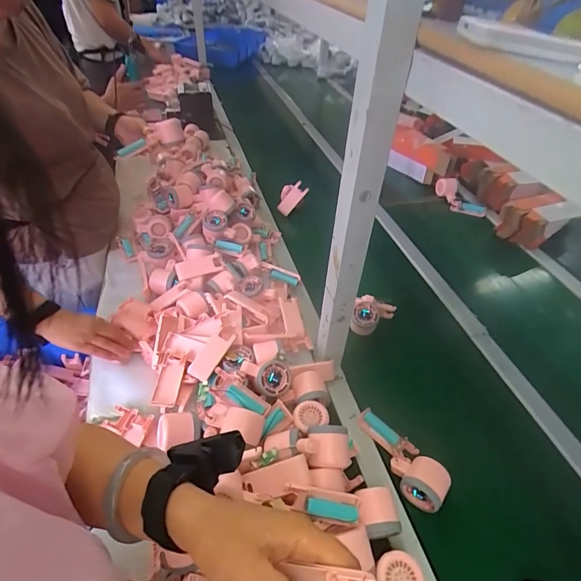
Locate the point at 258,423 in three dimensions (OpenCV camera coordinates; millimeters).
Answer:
(-47, 196, 549)

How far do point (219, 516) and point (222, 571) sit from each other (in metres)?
0.041

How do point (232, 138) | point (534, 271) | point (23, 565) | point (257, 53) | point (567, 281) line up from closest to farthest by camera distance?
1. point (23, 565)
2. point (567, 281)
3. point (534, 271)
4. point (232, 138)
5. point (257, 53)

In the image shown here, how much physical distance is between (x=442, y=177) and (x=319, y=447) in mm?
987

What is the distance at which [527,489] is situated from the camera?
62.4cm

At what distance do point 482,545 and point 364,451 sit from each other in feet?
0.798

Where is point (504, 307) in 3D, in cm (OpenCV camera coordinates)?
(62.1, 4.8, 108.1)

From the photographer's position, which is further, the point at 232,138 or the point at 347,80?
the point at 347,80

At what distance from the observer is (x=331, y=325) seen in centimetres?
63.1

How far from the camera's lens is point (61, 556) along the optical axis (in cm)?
24.7

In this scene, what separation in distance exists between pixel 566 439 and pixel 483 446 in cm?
13.0

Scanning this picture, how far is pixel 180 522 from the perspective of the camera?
0.265 m

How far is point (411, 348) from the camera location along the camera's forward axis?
31.78 inches

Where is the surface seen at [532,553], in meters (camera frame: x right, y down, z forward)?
(0.372, 0.404, 0.571)

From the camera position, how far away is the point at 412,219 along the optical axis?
1.217 m

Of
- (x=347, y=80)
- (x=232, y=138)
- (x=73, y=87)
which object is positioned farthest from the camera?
(x=347, y=80)

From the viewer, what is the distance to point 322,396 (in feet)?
2.001

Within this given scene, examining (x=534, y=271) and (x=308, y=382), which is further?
(x=534, y=271)

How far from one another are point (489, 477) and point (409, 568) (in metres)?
0.288

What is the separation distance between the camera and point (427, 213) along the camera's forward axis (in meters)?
1.200

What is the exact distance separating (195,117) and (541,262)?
1297 mm

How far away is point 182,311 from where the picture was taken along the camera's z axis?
0.740 meters

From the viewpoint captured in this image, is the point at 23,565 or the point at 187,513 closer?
the point at 23,565
